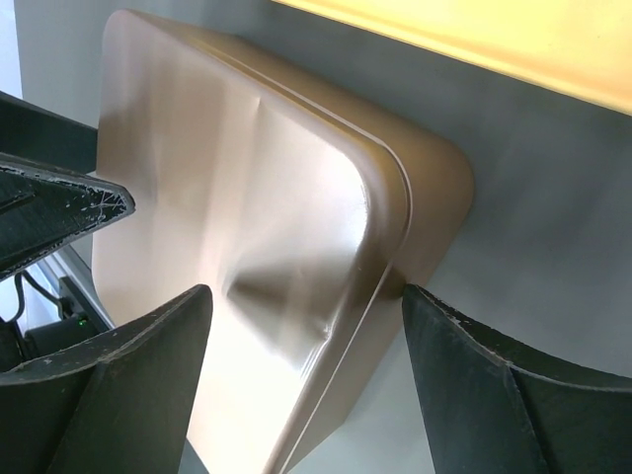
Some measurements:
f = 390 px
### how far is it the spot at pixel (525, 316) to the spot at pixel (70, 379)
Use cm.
About 14.4 centimeters

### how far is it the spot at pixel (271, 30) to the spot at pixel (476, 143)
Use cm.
About 12.4 centimeters

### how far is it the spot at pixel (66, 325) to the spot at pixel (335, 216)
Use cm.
About 46.0 centimeters

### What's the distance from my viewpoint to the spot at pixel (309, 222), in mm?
About 120 millimeters

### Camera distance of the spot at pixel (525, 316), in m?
About 0.144 meters

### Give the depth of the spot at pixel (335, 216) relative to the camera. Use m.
About 0.113 meters

